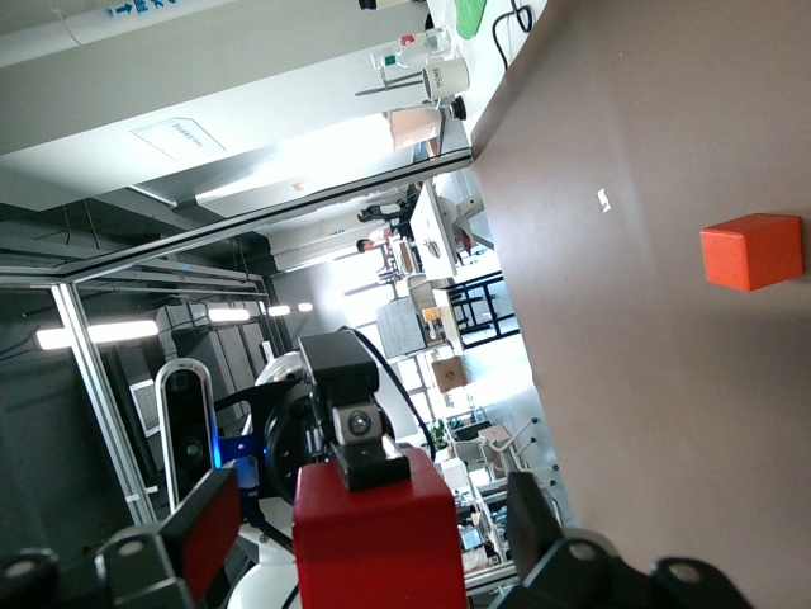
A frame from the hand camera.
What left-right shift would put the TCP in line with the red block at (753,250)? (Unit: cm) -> 28.2 to the right
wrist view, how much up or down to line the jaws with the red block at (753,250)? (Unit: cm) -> 7.8 up
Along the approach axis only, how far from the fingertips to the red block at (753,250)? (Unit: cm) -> 22.3
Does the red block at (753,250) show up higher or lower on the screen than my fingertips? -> higher
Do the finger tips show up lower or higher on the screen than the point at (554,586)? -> higher
